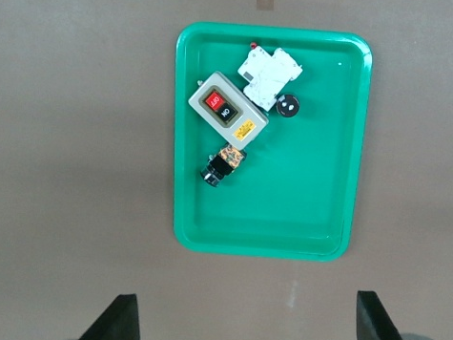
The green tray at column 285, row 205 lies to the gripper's right.
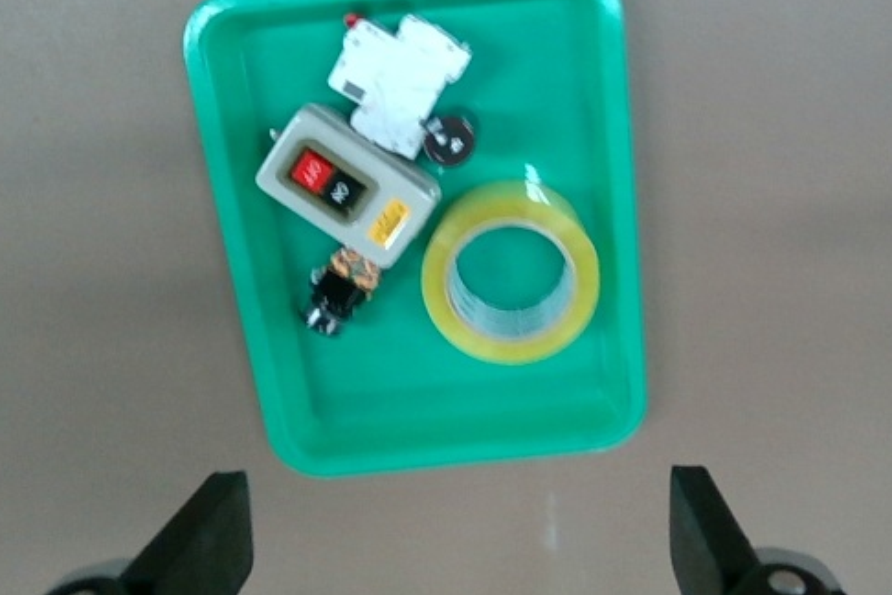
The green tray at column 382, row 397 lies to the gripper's left.
